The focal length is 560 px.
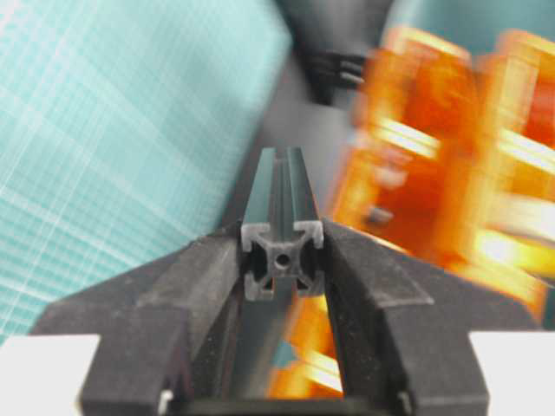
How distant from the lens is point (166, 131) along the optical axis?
0.450m

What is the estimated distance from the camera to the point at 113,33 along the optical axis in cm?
37.4

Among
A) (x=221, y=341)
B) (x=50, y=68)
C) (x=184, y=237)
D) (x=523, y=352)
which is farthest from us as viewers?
(x=184, y=237)

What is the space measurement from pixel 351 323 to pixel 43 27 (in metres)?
0.287

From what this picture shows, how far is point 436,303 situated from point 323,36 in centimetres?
66.2

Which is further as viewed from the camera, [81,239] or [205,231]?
[205,231]

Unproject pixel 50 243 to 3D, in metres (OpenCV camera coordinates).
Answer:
(-0.149, 0.018, 0.368)

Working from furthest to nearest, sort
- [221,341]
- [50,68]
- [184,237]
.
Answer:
[184,237], [50,68], [221,341]

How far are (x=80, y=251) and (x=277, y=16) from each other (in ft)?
1.073

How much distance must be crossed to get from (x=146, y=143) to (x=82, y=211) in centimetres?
7.6

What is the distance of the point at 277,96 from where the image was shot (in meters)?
0.616

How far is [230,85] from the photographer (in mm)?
522

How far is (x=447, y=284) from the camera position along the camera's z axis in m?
0.096

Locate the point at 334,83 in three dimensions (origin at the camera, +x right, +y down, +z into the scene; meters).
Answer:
(0.075, -0.171, 0.718)

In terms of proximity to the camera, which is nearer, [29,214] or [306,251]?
[306,251]

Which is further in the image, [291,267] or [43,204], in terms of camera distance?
[43,204]

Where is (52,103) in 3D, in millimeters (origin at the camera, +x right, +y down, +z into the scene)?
(-137, -69, 342)

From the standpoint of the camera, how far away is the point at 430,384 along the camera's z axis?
0.252ft

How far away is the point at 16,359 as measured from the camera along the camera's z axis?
0.256ft

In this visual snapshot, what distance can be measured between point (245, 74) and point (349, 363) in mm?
455

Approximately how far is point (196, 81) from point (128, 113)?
3.43 inches

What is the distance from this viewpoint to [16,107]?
0.321 metres

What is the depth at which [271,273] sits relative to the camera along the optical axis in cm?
14.3
